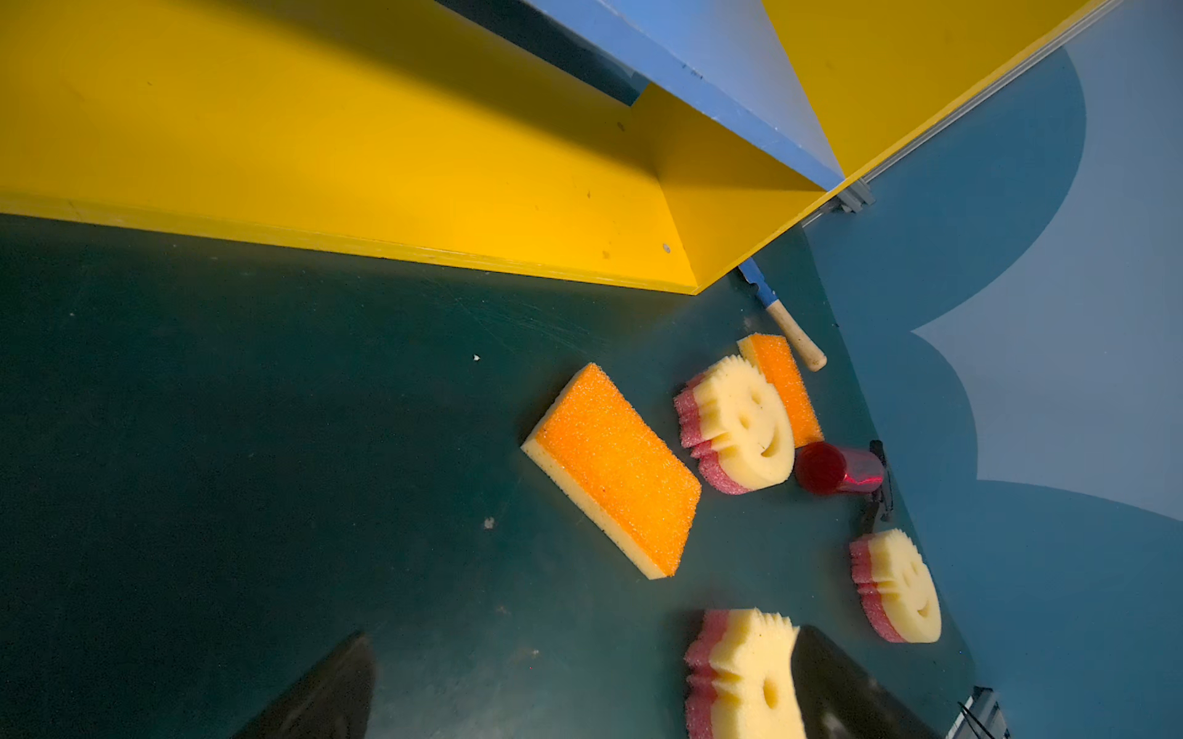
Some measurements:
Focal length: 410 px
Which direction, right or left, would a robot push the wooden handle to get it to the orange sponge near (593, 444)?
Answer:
left
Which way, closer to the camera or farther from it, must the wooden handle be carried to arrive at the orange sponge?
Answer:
closer
